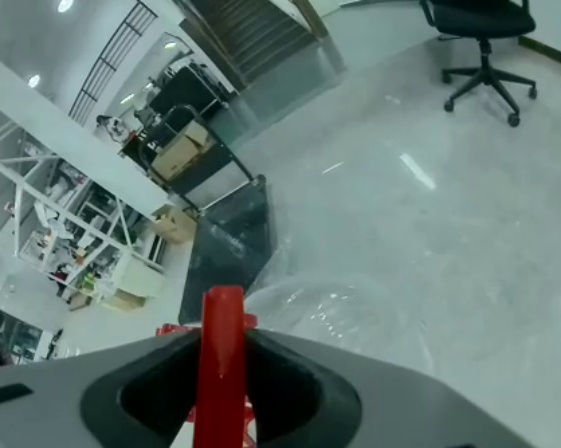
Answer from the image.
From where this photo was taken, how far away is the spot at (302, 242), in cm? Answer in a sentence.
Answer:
The spot at (302, 242) appears at a camera distance of 109.1 centimetres.
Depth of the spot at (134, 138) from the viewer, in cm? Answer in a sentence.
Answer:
The range from the camera to the spot at (134, 138) is 301.7 centimetres.
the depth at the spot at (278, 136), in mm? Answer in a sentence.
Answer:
In camera coordinates, the spot at (278, 136) has a depth of 1479 millimetres.
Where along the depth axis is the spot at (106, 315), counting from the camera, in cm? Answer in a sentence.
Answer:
The spot at (106, 315) appears at a camera distance of 183.4 centimetres.
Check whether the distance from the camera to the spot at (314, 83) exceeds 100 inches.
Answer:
No.
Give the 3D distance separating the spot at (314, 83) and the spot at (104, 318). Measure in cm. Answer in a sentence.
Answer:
A straight line from the spot at (314, 83) to the spot at (104, 318) would be 349.1 centimetres long.
